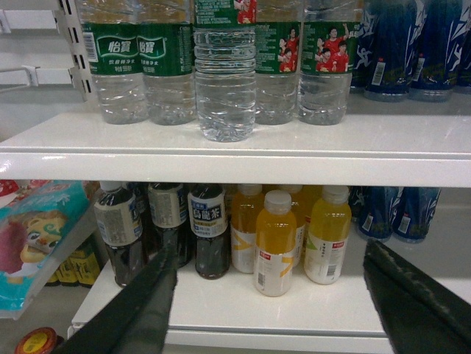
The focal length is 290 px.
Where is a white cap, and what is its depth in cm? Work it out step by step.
Location: (277, 200)
Edge pixels: (264, 202), (291, 202)
Size in pixels = 291 - 264 = 27 px
Actual size ≈ 3.9 cm
Distance from the camera = focal length × actual size / size in pixels = 290 × 3.9 / 27 = 41.9 cm
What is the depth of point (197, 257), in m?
0.52
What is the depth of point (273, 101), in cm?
36.2
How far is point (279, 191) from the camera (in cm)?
45.1
